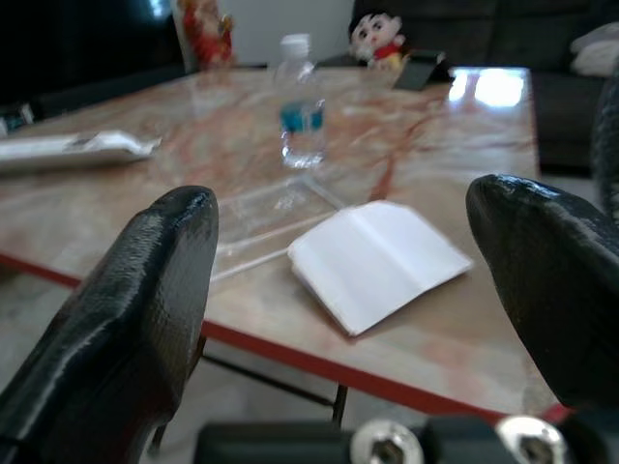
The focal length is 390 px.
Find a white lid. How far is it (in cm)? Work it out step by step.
Pixel: (295, 45)
Edges: (280, 46), (309, 46)
Apparent span = 309 - 280 = 29 px
Real span ≈ 3.0 cm
Distance from the camera = focal length * real span / apparent span = 390 * 3.0 / 29 = 40.3 cm
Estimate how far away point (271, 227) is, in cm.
34.5
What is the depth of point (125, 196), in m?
0.429
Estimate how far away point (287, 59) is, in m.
0.404
